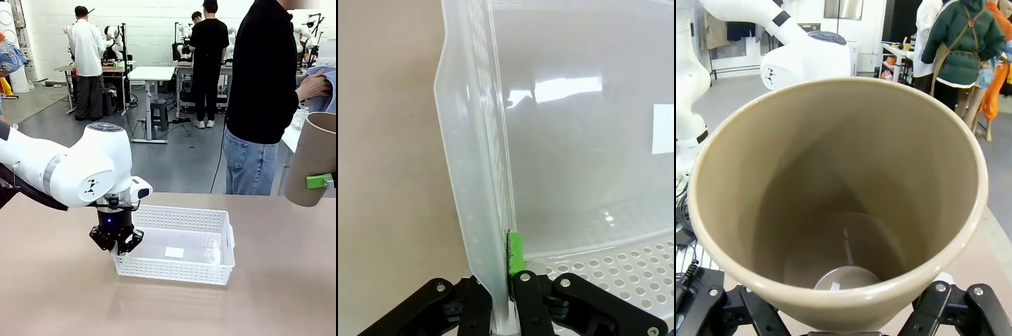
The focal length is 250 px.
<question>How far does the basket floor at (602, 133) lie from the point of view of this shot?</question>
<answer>155 mm.</answer>
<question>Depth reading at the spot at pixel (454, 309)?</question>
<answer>89 mm.</answer>
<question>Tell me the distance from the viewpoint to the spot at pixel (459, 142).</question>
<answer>79 mm.</answer>
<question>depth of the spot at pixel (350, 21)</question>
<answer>128 mm.</answer>
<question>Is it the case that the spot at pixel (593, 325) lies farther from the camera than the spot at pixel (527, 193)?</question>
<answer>Nope.</answer>
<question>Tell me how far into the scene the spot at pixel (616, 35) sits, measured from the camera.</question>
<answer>135 mm.</answer>
